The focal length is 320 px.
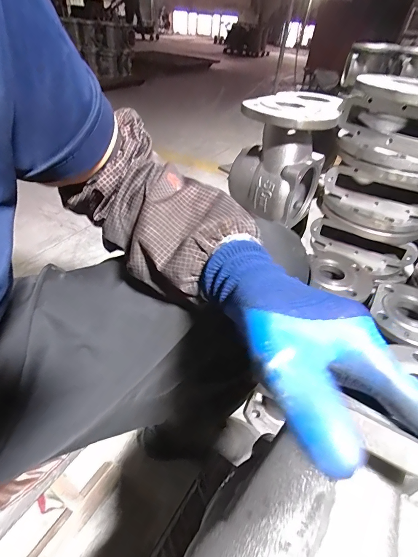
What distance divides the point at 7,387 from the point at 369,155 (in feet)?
2.088

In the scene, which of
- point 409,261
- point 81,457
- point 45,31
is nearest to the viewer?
point 45,31

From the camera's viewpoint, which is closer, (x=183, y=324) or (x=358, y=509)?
(x=358, y=509)

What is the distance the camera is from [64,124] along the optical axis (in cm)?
22.5

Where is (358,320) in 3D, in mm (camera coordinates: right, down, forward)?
(85, 24, 183)

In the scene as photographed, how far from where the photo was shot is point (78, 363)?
0.303 meters

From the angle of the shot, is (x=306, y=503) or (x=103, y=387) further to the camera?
(x=103, y=387)

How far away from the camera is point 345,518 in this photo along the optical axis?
0.179 meters

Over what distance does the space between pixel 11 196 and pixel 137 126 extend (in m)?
0.131

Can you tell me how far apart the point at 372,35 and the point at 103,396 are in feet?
8.725

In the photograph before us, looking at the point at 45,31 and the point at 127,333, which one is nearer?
the point at 45,31

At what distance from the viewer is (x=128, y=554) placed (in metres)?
0.506

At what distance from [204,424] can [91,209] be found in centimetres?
38.2

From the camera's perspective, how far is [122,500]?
1.834 feet

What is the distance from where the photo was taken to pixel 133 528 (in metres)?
0.532

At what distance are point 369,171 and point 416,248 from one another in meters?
0.197

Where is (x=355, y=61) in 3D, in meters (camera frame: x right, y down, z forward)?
(0.684, -1.010, 1.490)

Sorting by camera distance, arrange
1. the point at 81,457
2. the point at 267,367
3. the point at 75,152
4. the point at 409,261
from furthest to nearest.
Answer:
the point at 409,261
the point at 81,457
the point at 75,152
the point at 267,367

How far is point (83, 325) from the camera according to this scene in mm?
306

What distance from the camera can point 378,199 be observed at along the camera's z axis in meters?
0.648

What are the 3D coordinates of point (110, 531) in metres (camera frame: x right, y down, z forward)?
(-0.163, 0.419, 0.529)

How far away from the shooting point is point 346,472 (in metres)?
0.139

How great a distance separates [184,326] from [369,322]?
163 mm
